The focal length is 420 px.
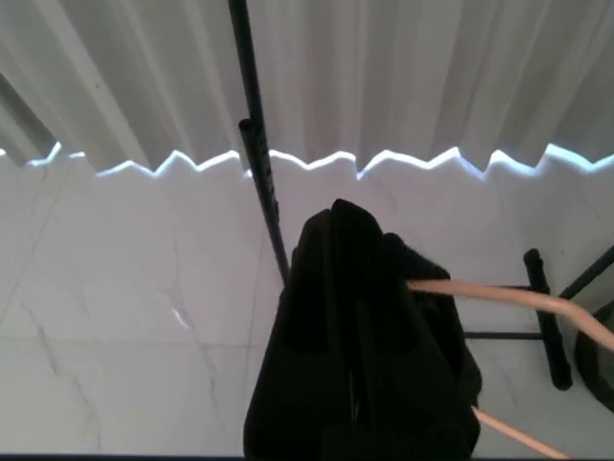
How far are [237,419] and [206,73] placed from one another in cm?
100.4

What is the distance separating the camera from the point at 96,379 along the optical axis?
1.145m

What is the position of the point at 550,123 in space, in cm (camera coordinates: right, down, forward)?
(81.5, -35.7, 140.2)

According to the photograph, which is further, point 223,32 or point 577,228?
point 577,228

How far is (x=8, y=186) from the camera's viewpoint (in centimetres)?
151.1

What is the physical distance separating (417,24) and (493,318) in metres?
0.849

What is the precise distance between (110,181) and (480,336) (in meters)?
1.338

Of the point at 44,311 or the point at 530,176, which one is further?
the point at 530,176

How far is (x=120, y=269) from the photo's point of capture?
1327 mm

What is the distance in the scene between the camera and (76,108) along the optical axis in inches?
54.74

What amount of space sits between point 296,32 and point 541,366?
1.137 m

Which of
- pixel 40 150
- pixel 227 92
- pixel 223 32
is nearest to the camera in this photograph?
pixel 223 32

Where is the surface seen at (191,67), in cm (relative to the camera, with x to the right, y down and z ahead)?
(-35.4, -49.9, 126.6)

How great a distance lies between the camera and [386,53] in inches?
48.02

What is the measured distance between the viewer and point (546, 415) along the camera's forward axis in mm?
1065

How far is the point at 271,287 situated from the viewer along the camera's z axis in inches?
50.16

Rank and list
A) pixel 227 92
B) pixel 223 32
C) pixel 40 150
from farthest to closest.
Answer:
pixel 40 150
pixel 227 92
pixel 223 32

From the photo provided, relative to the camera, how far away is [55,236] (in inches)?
55.07

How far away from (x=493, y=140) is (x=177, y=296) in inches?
46.23

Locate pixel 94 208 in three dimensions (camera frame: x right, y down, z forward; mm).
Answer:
(-751, -79, 1453)

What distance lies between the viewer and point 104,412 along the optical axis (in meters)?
1.099

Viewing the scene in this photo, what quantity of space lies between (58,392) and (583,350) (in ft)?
4.632
